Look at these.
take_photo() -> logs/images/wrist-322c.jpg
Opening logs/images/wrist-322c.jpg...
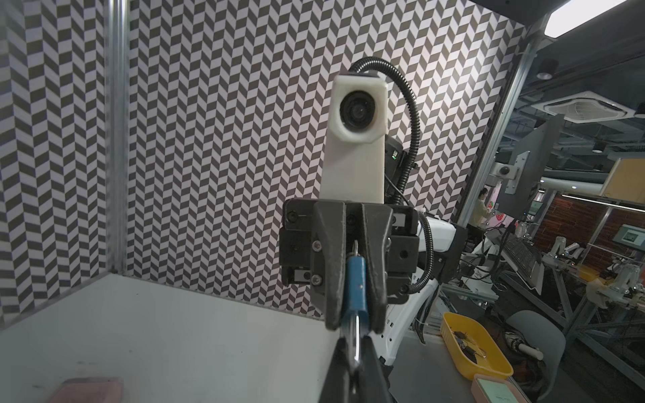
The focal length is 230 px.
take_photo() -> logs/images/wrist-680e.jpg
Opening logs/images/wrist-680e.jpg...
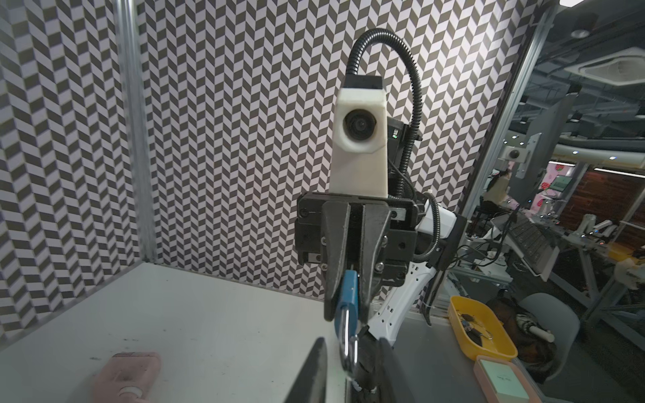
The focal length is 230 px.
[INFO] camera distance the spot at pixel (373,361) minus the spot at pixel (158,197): -227 mm
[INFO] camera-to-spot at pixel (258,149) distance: 672 mm
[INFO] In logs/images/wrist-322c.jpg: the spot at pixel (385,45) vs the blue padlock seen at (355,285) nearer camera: The blue padlock seen at (355,285)
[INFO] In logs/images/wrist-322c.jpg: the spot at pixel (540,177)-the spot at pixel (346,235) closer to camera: The spot at pixel (346,235)
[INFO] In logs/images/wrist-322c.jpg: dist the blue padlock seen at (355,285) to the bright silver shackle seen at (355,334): 19 mm
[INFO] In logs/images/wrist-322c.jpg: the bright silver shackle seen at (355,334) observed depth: 83 mm
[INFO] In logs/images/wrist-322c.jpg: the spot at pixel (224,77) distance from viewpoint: 590 mm
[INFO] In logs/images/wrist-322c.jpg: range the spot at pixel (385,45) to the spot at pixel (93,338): 930 mm
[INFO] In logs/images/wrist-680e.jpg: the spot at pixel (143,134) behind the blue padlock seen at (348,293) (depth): 541 mm
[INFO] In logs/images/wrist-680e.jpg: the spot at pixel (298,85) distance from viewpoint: 612 mm
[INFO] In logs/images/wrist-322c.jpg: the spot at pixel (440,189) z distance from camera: 698 mm
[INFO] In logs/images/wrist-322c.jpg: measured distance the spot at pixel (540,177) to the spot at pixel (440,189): 242 mm
